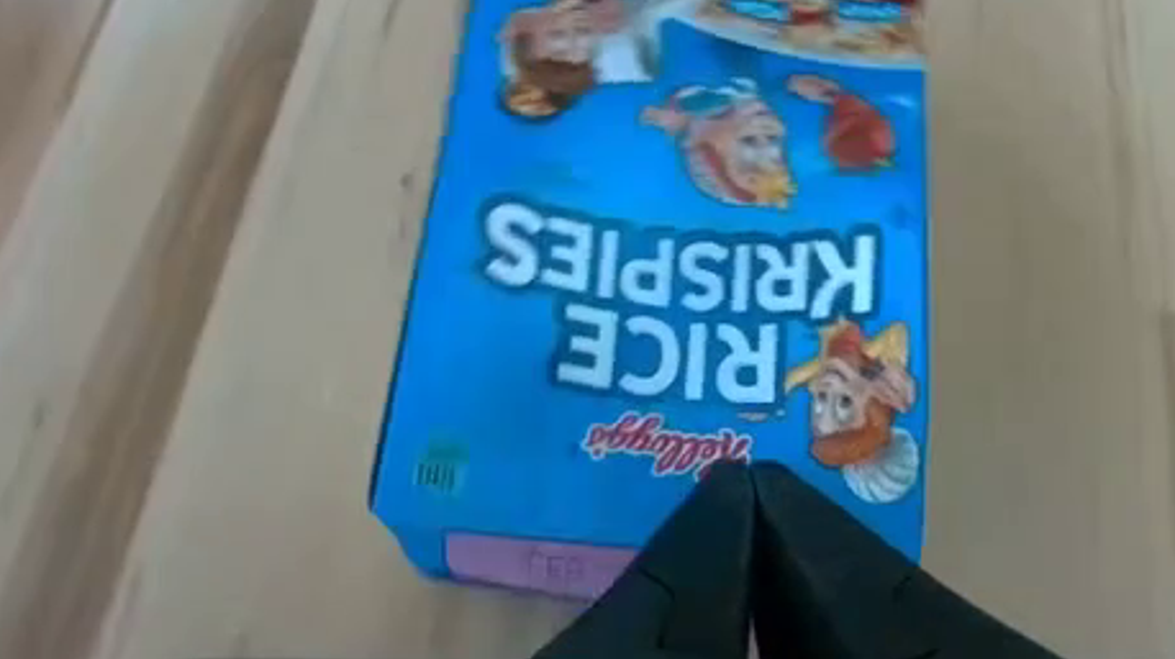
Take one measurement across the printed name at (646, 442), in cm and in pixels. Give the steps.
True size ≈ 1.8 cm
Edges: (588, 430), (721, 458)
Size in the image = √((721 − 588)² + (458 − 430)²) = 136 px
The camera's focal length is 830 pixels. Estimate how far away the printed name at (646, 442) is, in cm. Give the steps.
Depth = focal length × true size ÷ size in the image = 830 × 1.8 ÷ 136 = 11.0 cm
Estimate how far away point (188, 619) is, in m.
0.140
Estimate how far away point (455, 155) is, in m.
0.122
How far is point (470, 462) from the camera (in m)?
0.109
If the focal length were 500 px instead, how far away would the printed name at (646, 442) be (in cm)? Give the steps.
Depth = focal length × true size ÷ size in the image = 500 × 1.8 ÷ 136 = 6.6 cm
